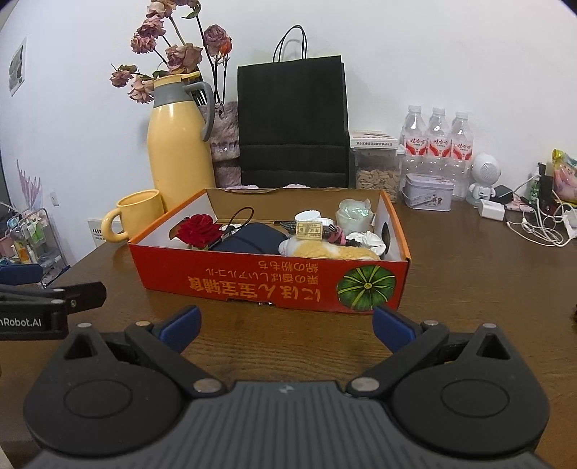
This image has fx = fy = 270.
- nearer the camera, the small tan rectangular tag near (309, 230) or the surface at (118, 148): small tan rectangular tag near (309, 230)
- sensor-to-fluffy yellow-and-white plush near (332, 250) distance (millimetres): 285
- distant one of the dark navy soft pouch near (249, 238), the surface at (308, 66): surface at (308, 66)
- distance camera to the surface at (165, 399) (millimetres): 47
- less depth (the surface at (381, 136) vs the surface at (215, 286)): surface at (215, 286)
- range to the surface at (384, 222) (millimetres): 376
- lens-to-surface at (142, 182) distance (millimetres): 889
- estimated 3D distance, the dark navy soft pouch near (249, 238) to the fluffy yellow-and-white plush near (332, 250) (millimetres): 123
